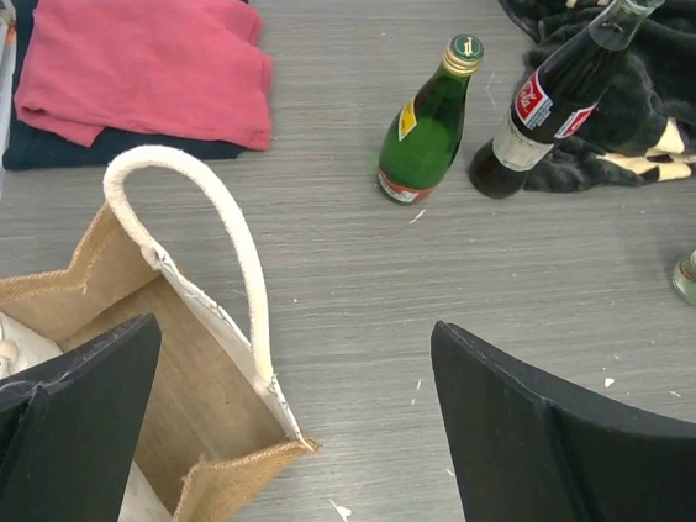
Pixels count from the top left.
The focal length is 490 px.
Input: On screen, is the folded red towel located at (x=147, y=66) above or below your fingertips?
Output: The folded red towel located at (x=147, y=66) appears above the fingertips in the frame.
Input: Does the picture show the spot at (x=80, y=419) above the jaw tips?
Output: Nope.
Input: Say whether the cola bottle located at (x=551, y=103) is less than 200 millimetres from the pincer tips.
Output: Nope.
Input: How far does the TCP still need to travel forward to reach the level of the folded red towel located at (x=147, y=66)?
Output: Roughly 402 millimetres ahead of the tips.
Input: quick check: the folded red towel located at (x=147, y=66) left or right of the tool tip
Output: Confirmed: left.
